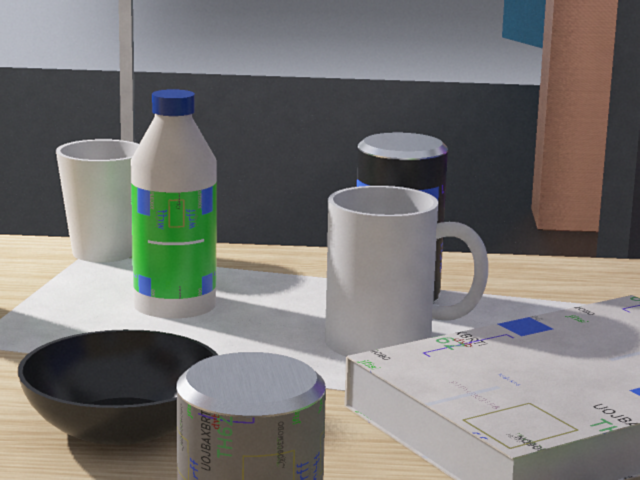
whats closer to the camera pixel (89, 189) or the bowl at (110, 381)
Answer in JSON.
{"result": "bowl at (110, 381)"}
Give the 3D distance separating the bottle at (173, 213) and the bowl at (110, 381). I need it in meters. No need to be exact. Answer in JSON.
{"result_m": 0.16}
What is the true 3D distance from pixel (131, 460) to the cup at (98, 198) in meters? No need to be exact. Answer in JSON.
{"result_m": 0.36}
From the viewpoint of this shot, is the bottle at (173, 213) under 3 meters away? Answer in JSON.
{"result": true}
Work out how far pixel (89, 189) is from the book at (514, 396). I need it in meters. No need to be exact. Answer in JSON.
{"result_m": 0.44}
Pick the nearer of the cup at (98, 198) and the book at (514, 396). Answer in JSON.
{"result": "book"}
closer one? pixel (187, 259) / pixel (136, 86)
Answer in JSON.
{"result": "pixel (187, 259)"}
